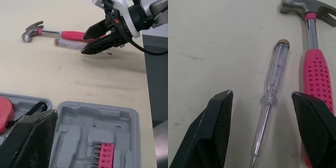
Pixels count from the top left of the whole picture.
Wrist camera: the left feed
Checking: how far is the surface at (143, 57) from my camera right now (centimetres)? Roughly 40.9 centimetres from the viewpoint.
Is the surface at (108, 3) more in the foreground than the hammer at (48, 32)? yep
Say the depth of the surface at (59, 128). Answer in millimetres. 274 millimetres, roughly.
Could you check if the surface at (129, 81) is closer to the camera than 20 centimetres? nope
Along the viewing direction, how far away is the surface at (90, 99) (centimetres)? Approximately 32.8 centimetres.
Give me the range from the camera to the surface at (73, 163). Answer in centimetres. The depth is 24.0 centimetres.
